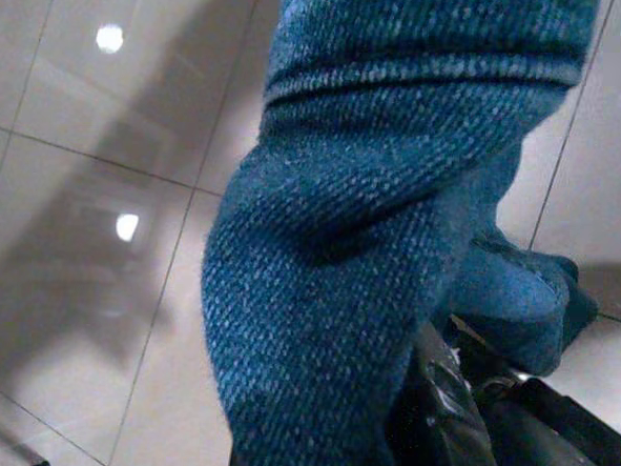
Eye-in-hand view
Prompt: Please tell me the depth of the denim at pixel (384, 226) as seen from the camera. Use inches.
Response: 2

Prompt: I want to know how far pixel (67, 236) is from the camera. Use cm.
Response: 90

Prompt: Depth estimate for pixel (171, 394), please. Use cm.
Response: 78

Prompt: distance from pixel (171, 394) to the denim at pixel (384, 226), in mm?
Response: 830

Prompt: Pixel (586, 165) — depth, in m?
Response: 0.58

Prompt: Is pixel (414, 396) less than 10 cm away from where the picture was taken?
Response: yes

